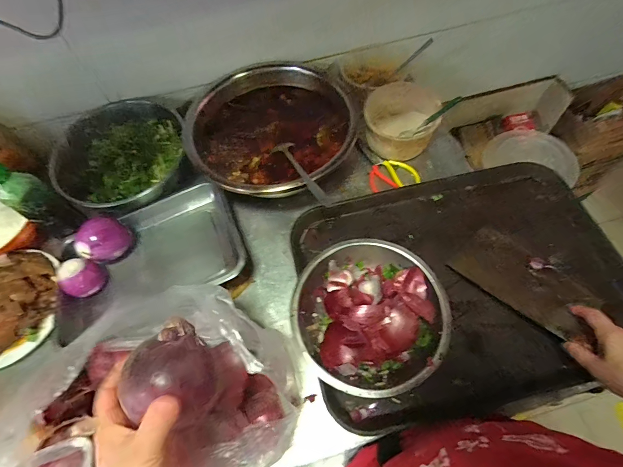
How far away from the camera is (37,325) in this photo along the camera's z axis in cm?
59.9

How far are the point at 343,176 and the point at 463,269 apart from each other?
30.0 cm

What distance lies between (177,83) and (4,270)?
587mm

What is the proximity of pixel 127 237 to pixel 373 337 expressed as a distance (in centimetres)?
50.7

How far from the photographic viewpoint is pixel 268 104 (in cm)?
75.2

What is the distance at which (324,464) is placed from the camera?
508 mm

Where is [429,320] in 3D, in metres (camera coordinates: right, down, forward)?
(0.181, 0.134, 0.518)

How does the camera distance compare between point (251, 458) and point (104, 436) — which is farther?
point (251, 458)

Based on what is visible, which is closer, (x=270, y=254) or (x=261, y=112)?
(x=270, y=254)

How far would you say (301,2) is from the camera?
797mm

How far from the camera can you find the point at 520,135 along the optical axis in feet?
3.496

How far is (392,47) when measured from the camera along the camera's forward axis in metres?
0.764

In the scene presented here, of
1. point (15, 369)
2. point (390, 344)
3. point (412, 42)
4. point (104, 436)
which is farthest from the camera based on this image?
point (412, 42)

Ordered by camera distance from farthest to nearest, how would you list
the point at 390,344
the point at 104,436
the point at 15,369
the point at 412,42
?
the point at 412,42, the point at 15,369, the point at 390,344, the point at 104,436

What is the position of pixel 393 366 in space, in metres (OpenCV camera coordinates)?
(0.129, 0.210, 0.531)

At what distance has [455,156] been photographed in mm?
737

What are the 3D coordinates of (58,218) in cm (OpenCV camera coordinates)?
(-48.0, -2.8, 63.8)

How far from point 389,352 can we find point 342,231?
0.246 m

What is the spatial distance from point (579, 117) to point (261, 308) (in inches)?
46.93

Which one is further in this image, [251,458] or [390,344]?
[390,344]

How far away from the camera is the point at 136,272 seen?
68.2 centimetres

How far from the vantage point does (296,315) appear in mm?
531

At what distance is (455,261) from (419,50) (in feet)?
1.506
